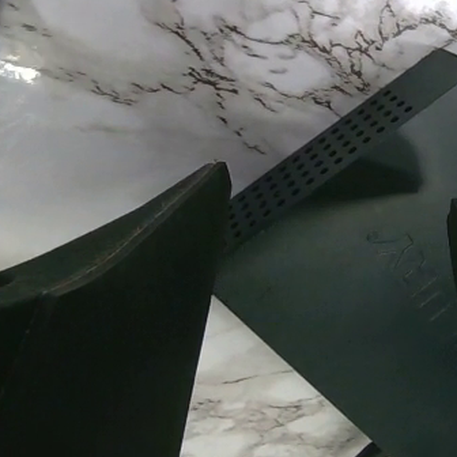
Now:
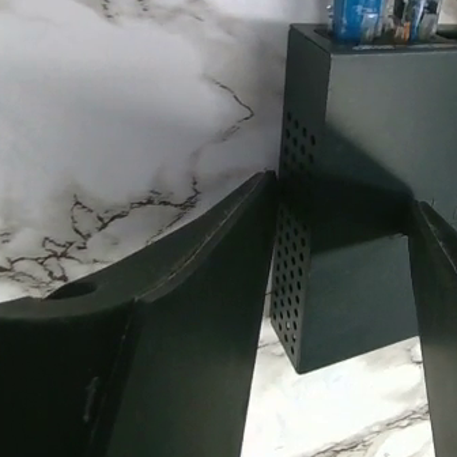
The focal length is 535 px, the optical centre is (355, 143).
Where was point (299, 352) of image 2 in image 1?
moved
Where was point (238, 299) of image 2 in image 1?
on the gripper
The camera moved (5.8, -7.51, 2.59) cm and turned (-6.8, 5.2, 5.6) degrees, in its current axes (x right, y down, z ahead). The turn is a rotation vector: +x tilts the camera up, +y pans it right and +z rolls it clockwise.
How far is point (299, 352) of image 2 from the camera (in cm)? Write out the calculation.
Same point in image 1: it moved, so can't triangulate
Estimated depth ≈ 15.4 cm
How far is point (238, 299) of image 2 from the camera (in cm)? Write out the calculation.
Same point in image 1: it moves with the camera, so can't triangulate
Estimated depth ≈ 11.3 cm
